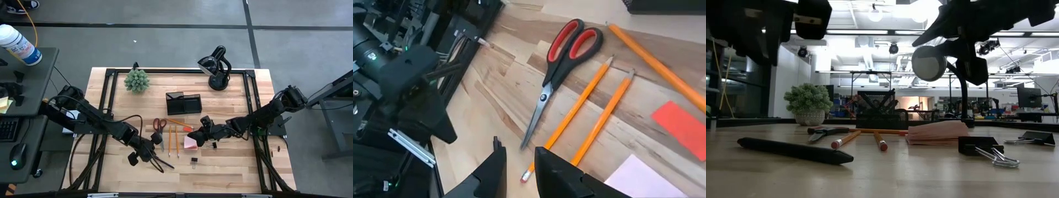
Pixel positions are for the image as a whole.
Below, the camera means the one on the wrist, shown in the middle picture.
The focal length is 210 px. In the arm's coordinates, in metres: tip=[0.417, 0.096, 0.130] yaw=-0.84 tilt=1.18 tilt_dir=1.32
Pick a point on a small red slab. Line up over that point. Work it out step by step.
Small red slab: pixel (683, 127)
Spot straight below the gripper: (642, 186)
Offset right in the image ~ 0.043 m
Offset up in the image ~ 0.038 m
Image right, in the arm's axes = (cos(yaw), sin(yaw)) = (cos(-0.84), sin(-0.84)) = (0.667, -0.745)
Image up, in the arm's axes = (-sin(yaw), cos(yaw)) = (0.745, 0.667)
Move = offset right * image right + offset up * image up = 0.043 * (0.667, -0.745) + 0.038 * (0.745, 0.667) = (0.057, -0.007) m
New position = tip + move = (0.417, 0.096) + (0.057, -0.007) = (0.474, 0.089) m
Length of the move = sqrt(0.057**2 + (-0.007)**2) = 0.057 m
Lined up already (within 0.02 m)? 0.057 >= 0.02, so no
